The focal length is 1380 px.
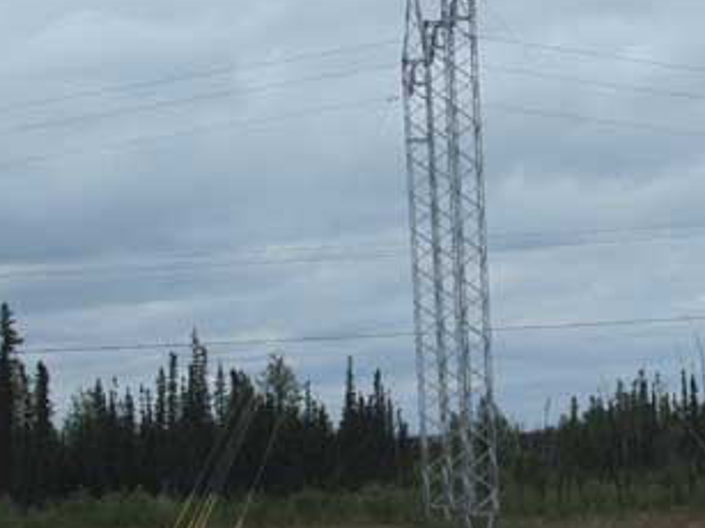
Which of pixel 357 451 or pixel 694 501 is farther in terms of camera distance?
pixel 357 451

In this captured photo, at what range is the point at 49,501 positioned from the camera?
53.3 metres

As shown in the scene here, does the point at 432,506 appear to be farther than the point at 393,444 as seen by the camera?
No

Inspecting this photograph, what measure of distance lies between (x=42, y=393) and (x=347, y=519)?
3733 centimetres

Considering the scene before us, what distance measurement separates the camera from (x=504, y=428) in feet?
209

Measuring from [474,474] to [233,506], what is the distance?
16.8 m

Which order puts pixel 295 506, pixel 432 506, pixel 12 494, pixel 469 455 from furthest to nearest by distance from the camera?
pixel 12 494 > pixel 295 506 > pixel 432 506 > pixel 469 455

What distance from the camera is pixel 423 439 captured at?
3544cm

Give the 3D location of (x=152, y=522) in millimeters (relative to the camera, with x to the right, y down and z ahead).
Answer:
(-6567, 8537, 46409)

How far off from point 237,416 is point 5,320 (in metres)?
13.0

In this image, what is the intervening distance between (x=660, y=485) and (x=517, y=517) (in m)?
7.83

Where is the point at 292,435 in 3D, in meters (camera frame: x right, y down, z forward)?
(-2.83, 8.20, 66.69)

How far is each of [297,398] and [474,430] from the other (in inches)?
1675

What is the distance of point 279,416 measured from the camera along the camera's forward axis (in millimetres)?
57669

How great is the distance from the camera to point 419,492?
148ft

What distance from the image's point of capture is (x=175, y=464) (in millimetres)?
67315

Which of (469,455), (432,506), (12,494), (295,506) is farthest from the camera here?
(12,494)

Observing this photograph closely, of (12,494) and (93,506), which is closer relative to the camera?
(93,506)

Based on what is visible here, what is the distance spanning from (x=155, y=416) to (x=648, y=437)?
26.1 m

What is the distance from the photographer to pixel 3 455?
67137mm

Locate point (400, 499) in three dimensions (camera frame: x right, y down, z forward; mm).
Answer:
(1563, 7565, 44513)

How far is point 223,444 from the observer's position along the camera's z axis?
64.6 meters

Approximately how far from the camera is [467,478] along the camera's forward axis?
32.0 metres
